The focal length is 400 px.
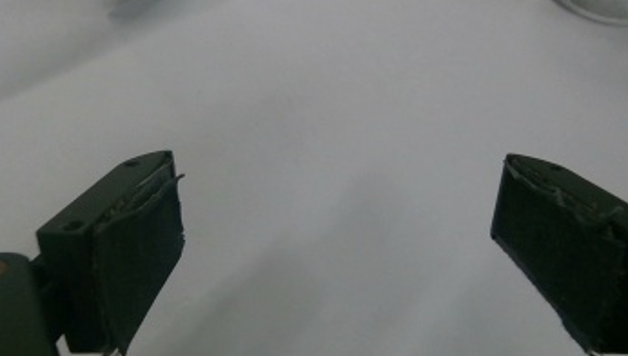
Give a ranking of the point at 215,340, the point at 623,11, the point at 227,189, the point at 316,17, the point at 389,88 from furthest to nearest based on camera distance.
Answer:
1. the point at 623,11
2. the point at 316,17
3. the point at 389,88
4. the point at 227,189
5. the point at 215,340

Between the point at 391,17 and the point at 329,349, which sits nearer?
the point at 329,349

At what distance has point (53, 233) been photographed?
6.4cm

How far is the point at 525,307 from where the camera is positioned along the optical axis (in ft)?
0.476

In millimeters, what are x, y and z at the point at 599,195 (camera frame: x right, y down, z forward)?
(58, 4, 80)

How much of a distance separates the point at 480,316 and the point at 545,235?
0.069 meters

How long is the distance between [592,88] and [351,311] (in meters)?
0.193

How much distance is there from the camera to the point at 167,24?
205 millimetres

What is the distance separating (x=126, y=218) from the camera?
74 mm

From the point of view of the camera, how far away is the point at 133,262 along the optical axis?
77mm

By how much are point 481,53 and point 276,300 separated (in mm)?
181

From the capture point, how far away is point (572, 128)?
20.1 cm

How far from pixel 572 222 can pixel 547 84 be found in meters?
0.172

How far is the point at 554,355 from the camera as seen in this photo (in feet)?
0.450

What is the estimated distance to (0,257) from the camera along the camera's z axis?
6.7 centimetres

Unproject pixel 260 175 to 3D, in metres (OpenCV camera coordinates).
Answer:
(-0.022, -0.001, 0.162)

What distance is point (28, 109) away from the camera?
0.540 ft

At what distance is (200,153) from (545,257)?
128mm

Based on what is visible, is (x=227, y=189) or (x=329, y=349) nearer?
(x=329, y=349)

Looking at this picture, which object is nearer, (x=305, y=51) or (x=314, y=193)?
(x=314, y=193)

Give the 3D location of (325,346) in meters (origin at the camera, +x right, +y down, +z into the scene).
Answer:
(0.004, 0.055, 0.129)

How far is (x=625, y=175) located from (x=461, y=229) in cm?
9.6

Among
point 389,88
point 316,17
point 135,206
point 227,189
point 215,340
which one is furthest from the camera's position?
point 316,17
